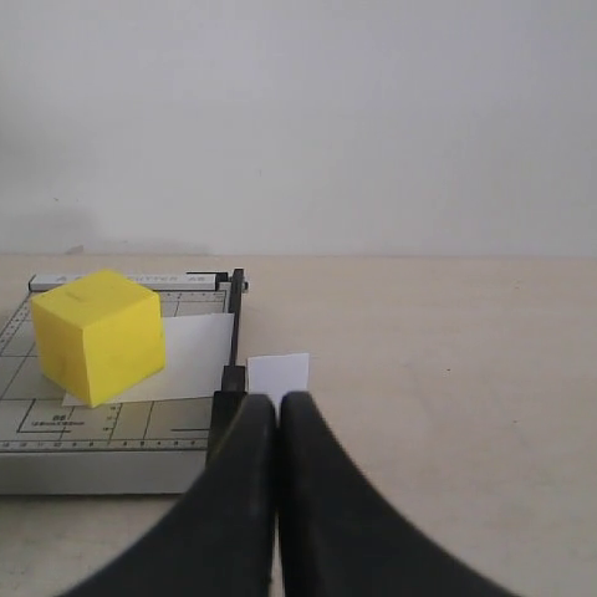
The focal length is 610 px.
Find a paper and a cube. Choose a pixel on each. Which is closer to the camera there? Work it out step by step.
Paper: at (198, 338), depth: about 47.6 cm
Cube: at (98, 323), depth: about 38.5 cm
Depths: 38.5 < 47.6
Closer: cube
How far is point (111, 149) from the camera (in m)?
0.645
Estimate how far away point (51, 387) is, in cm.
42.3
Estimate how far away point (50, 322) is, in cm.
39.9
